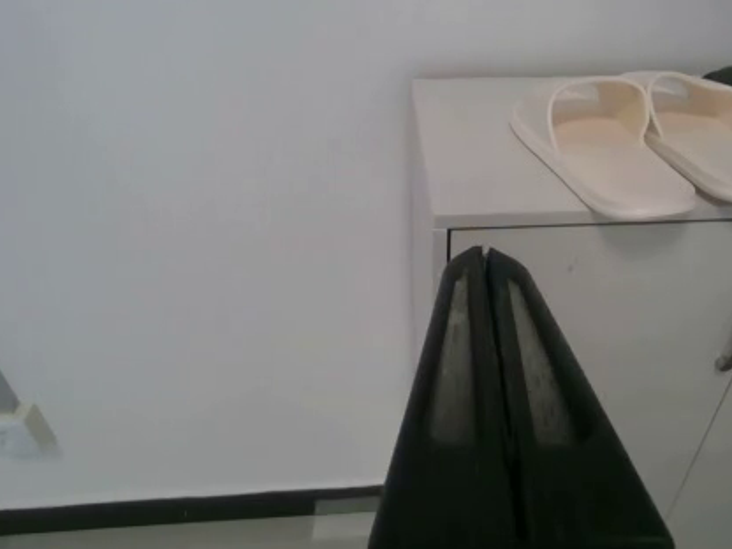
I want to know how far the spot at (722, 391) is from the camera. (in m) Close to 0.447 meters.
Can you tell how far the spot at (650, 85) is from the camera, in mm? Close to 395 millimeters.
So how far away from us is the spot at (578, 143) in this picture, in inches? Close to 15.2 inches.
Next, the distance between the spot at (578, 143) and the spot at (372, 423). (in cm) My estimate is 58.4 centimeters.
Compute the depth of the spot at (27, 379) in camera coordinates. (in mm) About 799 millimeters from the camera.
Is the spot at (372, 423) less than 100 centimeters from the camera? Yes
